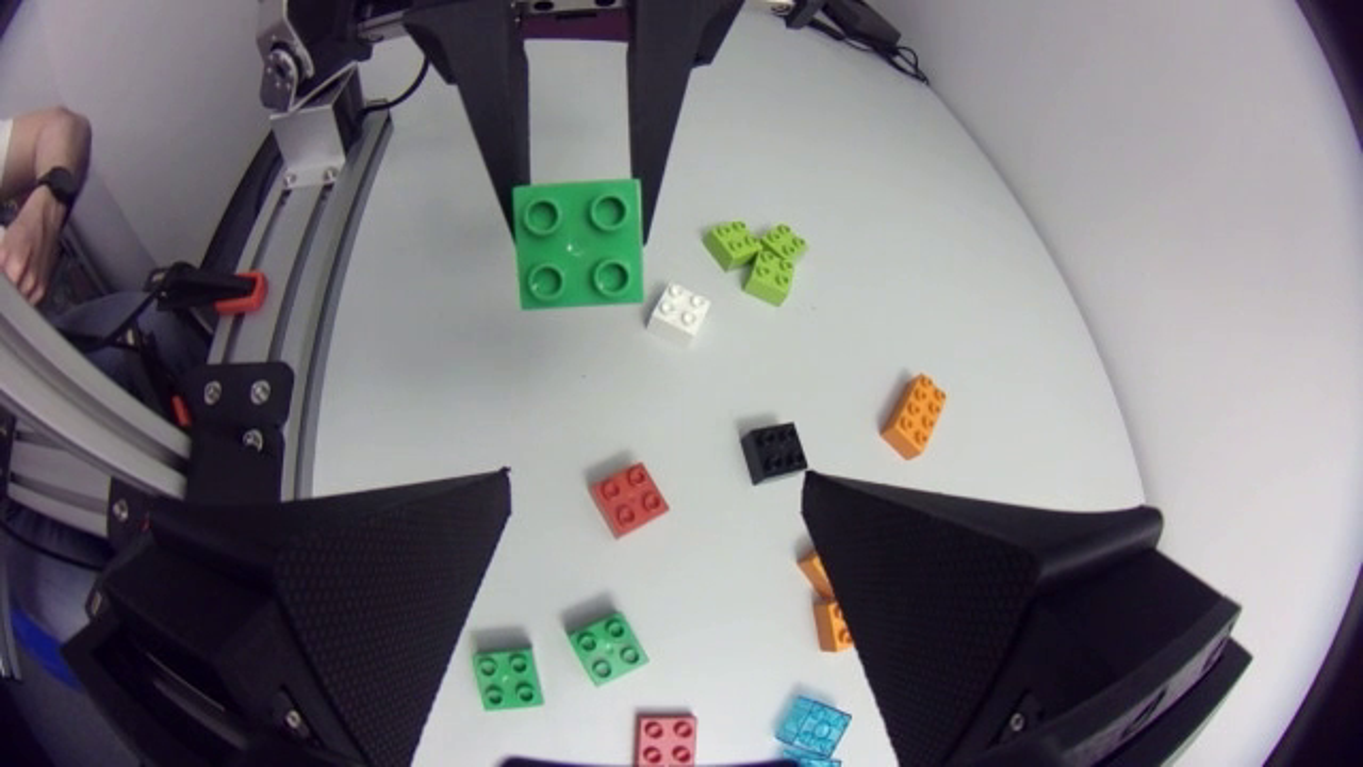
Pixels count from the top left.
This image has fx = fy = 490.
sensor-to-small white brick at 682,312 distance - 32cm
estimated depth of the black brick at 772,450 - 29cm
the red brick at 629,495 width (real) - 3cm
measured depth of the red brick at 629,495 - 25cm
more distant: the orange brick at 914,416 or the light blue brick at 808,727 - the orange brick
